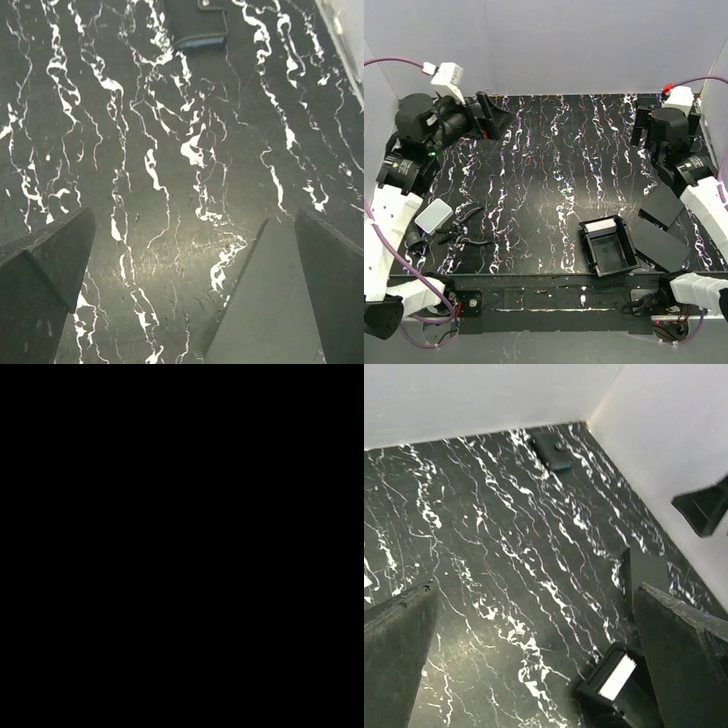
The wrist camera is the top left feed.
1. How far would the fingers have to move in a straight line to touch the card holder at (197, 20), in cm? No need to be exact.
40 cm
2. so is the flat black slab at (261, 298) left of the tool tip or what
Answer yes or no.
No
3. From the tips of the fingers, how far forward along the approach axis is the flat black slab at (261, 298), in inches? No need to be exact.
2 in
